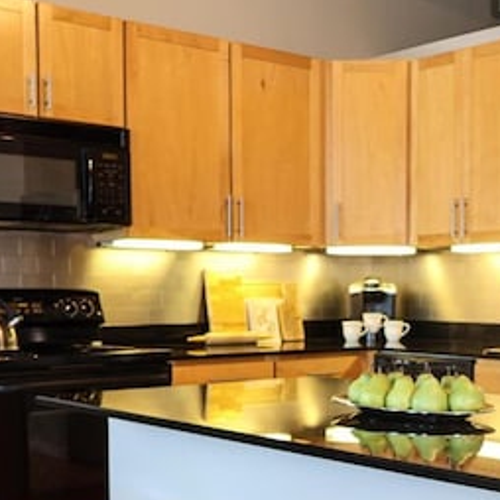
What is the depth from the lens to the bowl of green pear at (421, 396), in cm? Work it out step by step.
Edge pixels: (335, 399), (488, 405)
Physical size parallel to the image plane ≈ 32.6 cm
Apparent size = √((488 − 335)² + (405 − 399)²) = 153 px
Focal length ≈ 1000 px
Depth = focal length × physical size ÷ apparent size = 1000 × 32.6 ÷ 153 = 213.1 cm
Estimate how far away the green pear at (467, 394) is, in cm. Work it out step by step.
Edge pixels: (447, 395), (485, 395)
Physical size parallel to the image plane ≈ 8.0 cm
Apparent size = 485 − 447 = 38 px
Depth = focal length × physical size ÷ apparent size = 1000 × 8.0 ÷ 38 = 210.5 cm
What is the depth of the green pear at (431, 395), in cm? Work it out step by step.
Edge pixels: (428, 373), (428, 412)
Physical size parallel to the image plane ≈ 8.2 cm
Apparent size = 412 − 373 = 39 px
Depth = focal length × physical size ÷ apparent size = 1000 × 8.2 ÷ 39 = 210.3 cm
